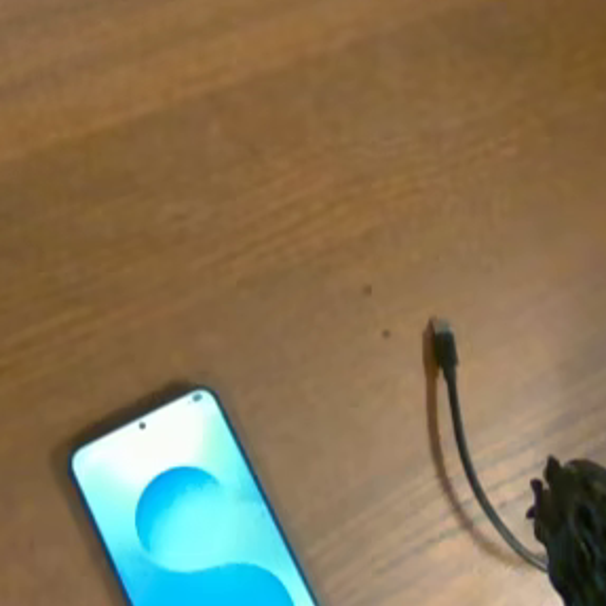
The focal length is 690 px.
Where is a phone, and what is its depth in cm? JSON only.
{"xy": [186, 524], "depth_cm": 30.7}
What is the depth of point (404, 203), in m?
0.388
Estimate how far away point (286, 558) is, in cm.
31.3
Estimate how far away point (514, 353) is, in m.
0.376
